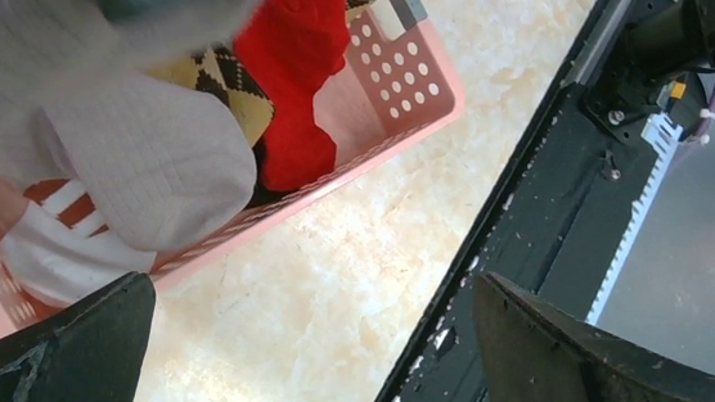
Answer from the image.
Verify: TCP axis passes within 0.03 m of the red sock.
nope
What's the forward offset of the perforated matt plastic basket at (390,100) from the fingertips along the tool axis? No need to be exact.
~0.24 m
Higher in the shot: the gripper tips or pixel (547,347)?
the gripper tips
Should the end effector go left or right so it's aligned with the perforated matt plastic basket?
right
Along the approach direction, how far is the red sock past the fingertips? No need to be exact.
~0.20 m
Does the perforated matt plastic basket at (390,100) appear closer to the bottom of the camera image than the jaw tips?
nope
